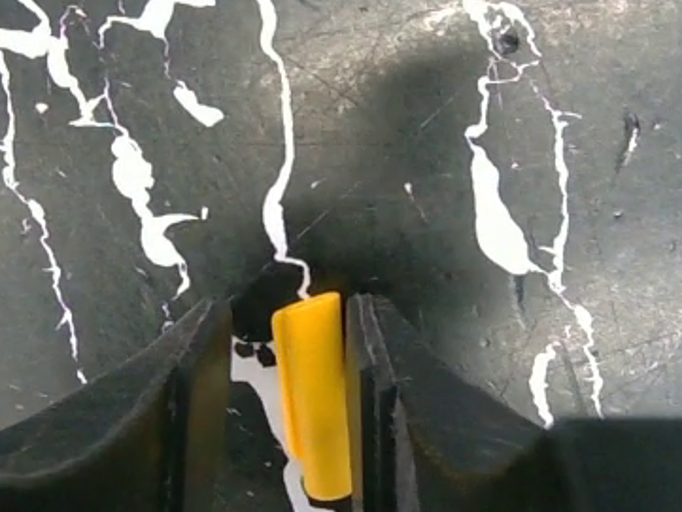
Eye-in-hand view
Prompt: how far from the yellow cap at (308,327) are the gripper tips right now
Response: 0.2 inches.

